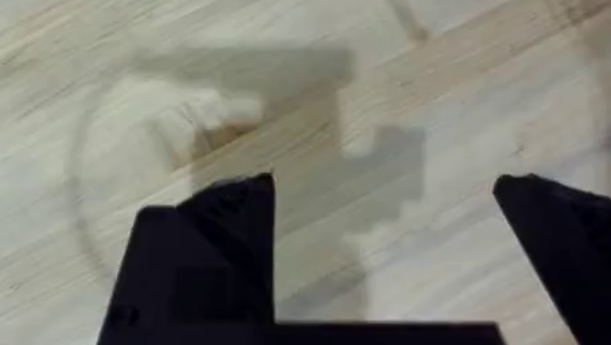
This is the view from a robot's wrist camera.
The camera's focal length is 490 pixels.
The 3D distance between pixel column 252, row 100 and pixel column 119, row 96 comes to 10.6 cm.
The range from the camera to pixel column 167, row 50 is 38.1 cm.
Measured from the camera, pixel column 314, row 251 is 41.7 cm away.
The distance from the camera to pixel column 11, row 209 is 37.7 cm.
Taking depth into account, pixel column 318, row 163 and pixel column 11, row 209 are 24.9 cm apart.
